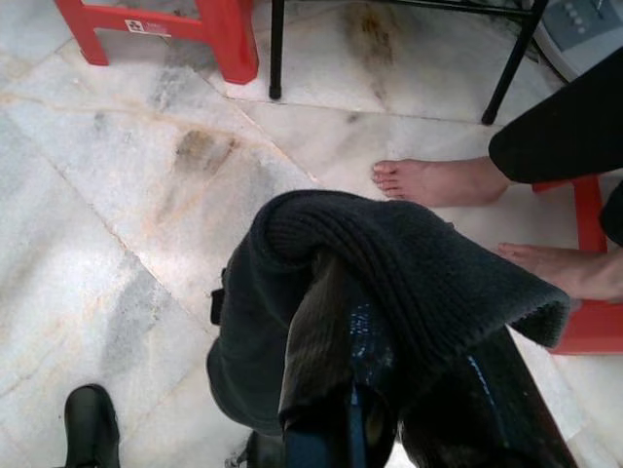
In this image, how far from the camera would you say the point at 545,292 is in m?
0.06

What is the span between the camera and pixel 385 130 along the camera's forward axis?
74.5 cm

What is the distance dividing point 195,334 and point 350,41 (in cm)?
63.4

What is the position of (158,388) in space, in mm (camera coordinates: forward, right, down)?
(613, -240, 243)

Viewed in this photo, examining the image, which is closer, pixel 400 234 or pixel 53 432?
pixel 400 234

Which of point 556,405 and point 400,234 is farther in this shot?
point 556,405

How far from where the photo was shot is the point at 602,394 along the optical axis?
0.66 metres

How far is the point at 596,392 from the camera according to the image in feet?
2.17

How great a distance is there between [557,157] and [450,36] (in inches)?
17.26

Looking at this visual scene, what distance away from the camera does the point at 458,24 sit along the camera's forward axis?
826mm

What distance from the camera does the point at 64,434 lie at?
0.59m

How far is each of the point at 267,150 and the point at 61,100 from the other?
0.40 meters

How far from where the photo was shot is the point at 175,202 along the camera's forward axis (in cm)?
68.5

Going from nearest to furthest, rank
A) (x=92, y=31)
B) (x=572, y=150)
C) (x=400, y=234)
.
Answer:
(x=400, y=234) < (x=572, y=150) < (x=92, y=31)

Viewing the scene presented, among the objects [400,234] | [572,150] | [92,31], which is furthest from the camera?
[92,31]

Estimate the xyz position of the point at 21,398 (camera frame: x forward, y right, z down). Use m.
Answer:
(0.600, -0.443, 0.252)

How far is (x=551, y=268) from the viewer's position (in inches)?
23.69

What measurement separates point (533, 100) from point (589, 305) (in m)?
0.43

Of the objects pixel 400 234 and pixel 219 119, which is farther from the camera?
pixel 219 119

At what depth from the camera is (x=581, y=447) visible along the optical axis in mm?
642

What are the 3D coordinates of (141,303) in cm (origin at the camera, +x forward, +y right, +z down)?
(64.1, -27.7, 11.6)

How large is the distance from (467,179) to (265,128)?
38.2 centimetres

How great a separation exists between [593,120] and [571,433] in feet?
1.67
